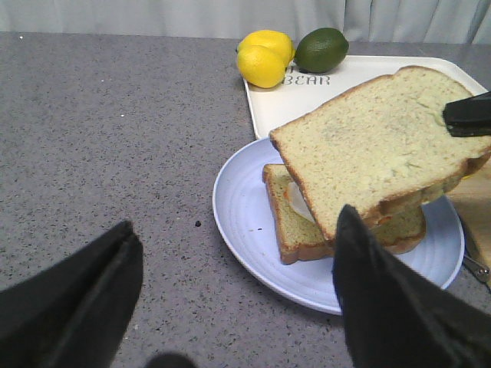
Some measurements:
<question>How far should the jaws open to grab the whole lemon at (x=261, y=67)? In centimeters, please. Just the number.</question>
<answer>7.5</answer>
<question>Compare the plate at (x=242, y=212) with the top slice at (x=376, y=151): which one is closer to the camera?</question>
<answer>top slice</answer>
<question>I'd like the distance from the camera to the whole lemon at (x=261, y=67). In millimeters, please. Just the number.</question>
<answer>533</answer>
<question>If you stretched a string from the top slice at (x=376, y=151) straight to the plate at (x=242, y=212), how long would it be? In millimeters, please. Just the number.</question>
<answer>146</answer>
